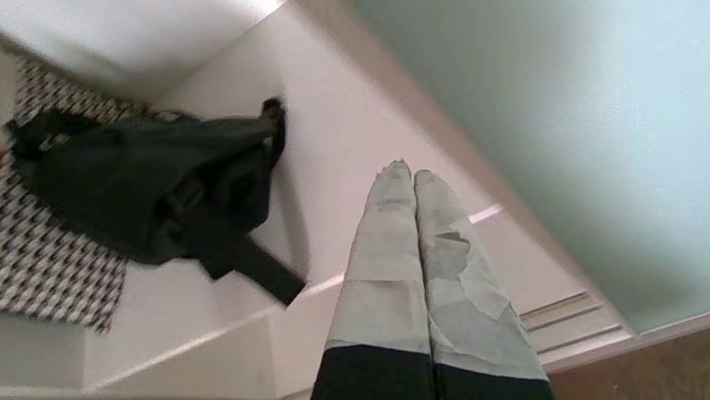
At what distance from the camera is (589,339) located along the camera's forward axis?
0.819m

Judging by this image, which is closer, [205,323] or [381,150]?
[381,150]

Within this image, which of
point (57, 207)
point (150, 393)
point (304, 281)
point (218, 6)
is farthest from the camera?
point (150, 393)

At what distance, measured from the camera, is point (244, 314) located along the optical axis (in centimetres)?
63.0

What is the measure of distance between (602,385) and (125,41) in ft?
3.214

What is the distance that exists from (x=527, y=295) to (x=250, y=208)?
54.9 centimetres

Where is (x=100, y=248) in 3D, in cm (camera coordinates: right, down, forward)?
(-38.7, 7.3, 75.4)

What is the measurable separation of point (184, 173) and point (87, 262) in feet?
1.037

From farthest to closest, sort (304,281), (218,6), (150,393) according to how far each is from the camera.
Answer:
(150,393) → (218,6) → (304,281)

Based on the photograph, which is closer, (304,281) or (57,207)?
(304,281)

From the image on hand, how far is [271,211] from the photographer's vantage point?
65.7 cm

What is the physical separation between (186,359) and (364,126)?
63.0cm

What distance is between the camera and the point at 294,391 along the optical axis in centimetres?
110.2

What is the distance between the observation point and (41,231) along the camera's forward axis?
70.1 centimetres

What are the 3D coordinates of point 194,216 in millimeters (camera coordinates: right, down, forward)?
(-167, 17, 516)

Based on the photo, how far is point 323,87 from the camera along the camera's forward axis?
674 mm

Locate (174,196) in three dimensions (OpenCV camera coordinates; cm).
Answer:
(-18.8, -0.4, 51.7)

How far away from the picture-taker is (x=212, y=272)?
530 millimetres

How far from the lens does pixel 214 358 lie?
1.008 metres

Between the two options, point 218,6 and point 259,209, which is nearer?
point 259,209

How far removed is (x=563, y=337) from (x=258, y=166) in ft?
1.960

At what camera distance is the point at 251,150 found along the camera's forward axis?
0.625 m

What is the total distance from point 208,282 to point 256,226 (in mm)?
118
